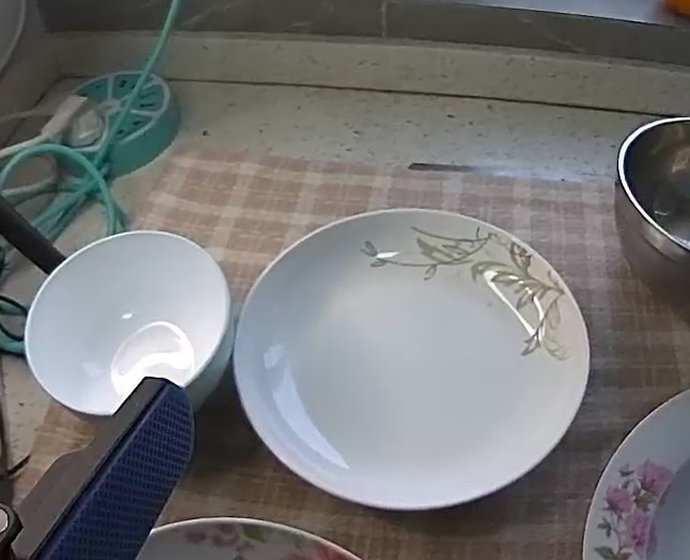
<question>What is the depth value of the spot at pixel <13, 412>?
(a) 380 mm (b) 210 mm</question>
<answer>a</answer>
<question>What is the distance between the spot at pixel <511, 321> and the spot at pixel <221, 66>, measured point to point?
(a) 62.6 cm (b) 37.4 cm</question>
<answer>b</answer>
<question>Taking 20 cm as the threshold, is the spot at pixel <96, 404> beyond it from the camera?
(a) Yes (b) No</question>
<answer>a</answer>
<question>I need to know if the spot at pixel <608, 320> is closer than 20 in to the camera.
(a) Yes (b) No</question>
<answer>a</answer>
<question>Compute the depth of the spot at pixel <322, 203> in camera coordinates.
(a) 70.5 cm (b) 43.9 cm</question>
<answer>b</answer>
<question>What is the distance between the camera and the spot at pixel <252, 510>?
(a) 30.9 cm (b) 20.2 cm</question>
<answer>a</answer>
